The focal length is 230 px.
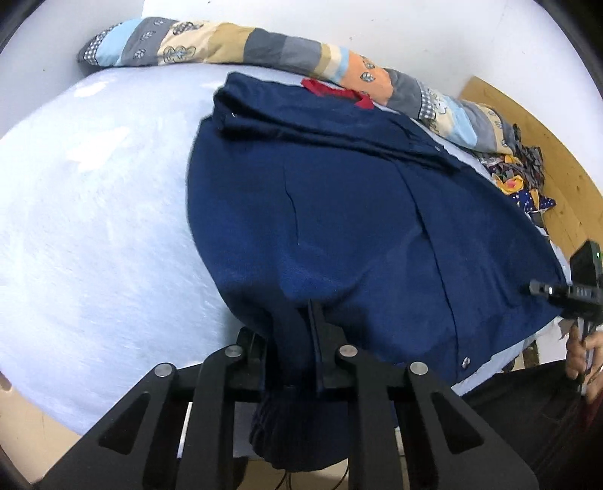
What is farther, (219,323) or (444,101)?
(444,101)

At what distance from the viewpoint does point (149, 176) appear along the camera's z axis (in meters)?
0.19

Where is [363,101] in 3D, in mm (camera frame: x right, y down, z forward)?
(172, -342, 450)

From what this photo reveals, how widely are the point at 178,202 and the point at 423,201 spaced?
25.9 centimetres

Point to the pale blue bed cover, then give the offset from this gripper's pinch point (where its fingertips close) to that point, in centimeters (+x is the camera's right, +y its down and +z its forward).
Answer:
[94, 226], offset (-16.4, -5.2, 1.3)

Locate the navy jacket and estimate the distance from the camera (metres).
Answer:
(339, 226), 0.178 metres

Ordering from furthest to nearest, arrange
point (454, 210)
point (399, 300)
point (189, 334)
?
1. point (454, 210)
2. point (399, 300)
3. point (189, 334)

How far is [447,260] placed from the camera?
0.622ft

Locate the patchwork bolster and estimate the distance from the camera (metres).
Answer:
(264, 49), 0.483 metres

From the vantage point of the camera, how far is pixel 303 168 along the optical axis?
0.21 metres

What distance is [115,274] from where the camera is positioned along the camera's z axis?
0.13m

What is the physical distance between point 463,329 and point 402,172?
205mm

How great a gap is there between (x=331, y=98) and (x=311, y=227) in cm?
36.6

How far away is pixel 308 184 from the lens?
20.0cm

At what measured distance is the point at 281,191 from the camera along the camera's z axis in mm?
186

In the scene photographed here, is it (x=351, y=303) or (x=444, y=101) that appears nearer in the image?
(x=351, y=303)

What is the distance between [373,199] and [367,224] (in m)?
0.04

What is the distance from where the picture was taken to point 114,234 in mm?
146

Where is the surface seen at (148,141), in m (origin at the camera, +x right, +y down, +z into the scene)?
(-0.171, -0.127, 0.222)

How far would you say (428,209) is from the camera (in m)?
0.23
